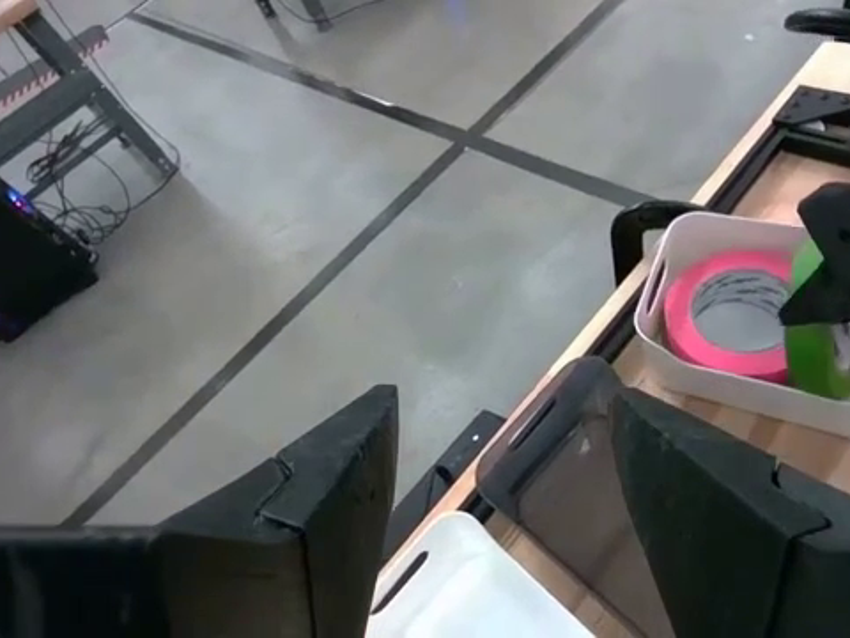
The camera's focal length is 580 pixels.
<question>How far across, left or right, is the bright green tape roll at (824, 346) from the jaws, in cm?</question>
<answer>24.1cm right</answer>
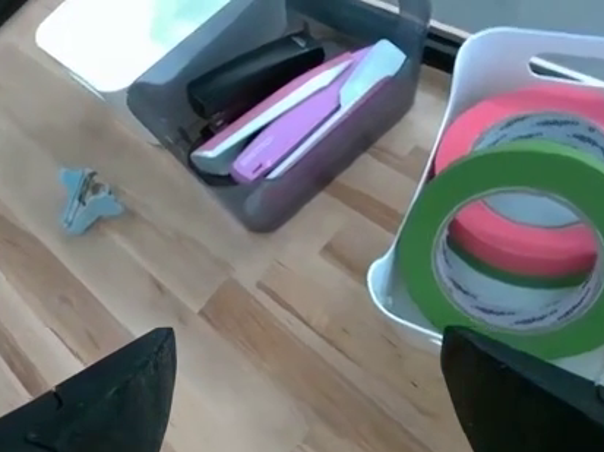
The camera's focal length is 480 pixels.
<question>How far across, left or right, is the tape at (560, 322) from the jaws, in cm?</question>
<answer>14.3cm right</answer>
